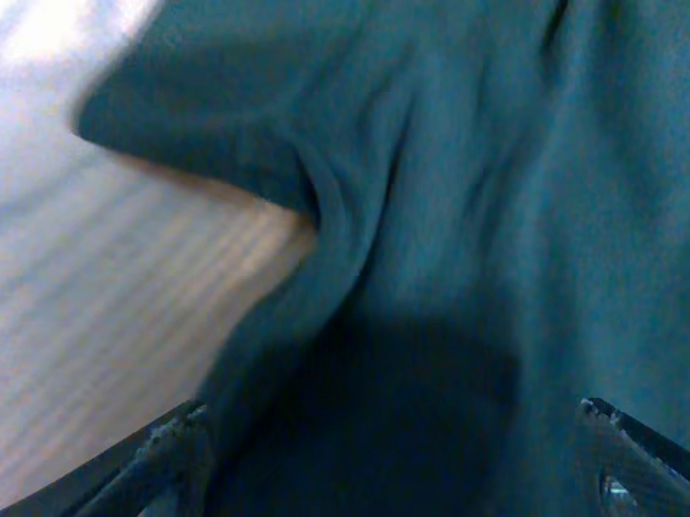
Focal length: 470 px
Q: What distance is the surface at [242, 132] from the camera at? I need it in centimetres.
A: 14.9
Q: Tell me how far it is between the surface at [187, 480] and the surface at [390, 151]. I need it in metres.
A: 0.099
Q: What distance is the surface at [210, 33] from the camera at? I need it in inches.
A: 6.3
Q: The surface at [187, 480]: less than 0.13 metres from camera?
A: Yep.
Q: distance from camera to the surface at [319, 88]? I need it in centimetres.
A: 15.0
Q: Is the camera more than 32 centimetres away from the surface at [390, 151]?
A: Nope.
